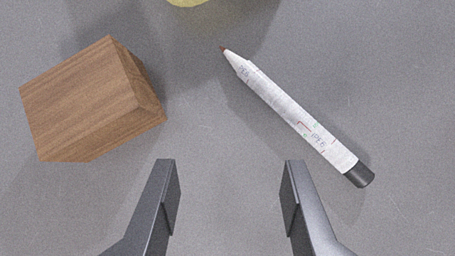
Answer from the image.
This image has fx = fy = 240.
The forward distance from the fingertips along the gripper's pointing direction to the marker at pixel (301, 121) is 46 millimetres.
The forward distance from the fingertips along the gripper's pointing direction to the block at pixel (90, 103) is 49 millimetres.
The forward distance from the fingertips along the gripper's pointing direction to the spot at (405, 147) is 37 millimetres.
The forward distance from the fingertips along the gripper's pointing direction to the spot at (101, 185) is 41 millimetres.
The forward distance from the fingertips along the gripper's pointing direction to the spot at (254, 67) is 79 millimetres.
